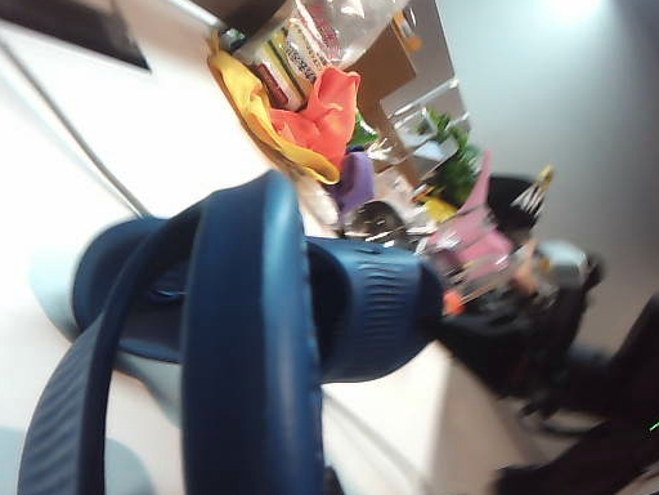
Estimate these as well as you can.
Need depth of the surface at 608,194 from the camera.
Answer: About 412.9 cm from the camera.
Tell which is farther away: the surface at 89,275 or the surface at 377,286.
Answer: The surface at 377,286 is the farther one.
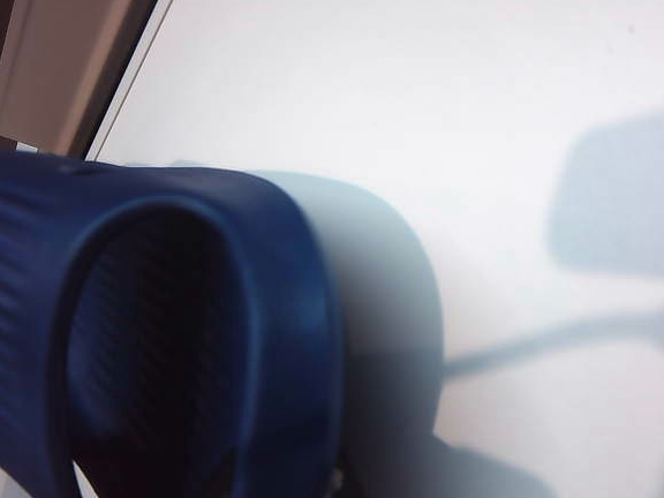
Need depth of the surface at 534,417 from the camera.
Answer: About 9.3 cm from the camera.
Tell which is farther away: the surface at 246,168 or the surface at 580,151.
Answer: The surface at 246,168 is the farther one.
